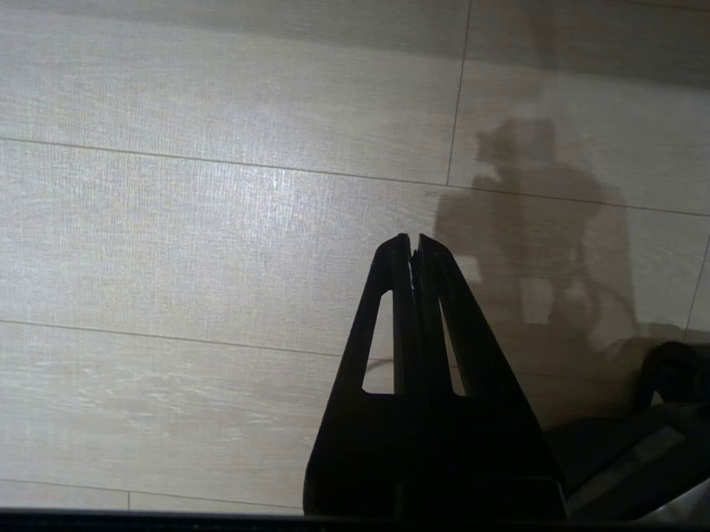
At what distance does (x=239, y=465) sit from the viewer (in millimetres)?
560

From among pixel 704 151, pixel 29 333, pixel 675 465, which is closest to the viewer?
pixel 675 465

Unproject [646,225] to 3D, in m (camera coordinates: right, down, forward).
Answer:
(0.306, -0.042, 0.495)

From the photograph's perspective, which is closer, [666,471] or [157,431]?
[666,471]

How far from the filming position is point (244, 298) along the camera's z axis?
0.521 metres

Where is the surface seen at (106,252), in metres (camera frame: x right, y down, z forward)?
(-0.262, -0.014, 0.516)

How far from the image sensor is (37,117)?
49.1cm

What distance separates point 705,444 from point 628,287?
234 mm

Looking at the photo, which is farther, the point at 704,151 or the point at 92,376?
the point at 92,376

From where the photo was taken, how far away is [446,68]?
47.2cm

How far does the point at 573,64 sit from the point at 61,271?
570mm

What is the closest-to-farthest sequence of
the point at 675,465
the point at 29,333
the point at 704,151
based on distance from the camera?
1. the point at 675,465
2. the point at 704,151
3. the point at 29,333

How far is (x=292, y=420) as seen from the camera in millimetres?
547

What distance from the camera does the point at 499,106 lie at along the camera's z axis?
47.7 centimetres

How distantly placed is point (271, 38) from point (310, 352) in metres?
0.323

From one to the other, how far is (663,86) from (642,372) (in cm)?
30.4

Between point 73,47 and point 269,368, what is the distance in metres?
0.378

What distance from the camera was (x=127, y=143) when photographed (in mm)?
493

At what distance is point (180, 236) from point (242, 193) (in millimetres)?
80

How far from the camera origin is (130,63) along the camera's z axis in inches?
18.84

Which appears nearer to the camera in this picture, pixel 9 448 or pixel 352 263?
pixel 352 263

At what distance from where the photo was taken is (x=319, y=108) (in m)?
0.482

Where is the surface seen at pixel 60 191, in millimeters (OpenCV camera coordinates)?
(-305, -77, 505)
